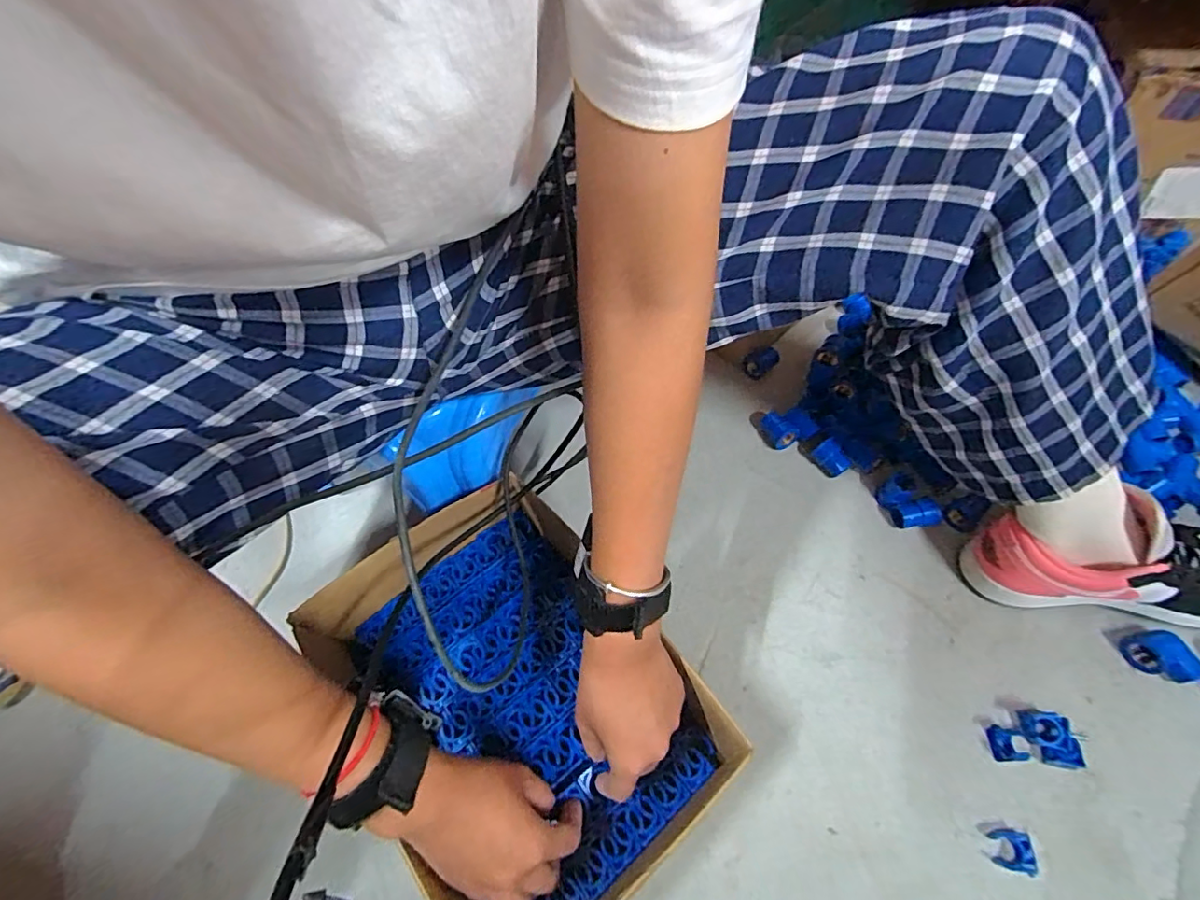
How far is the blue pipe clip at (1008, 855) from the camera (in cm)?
43.5
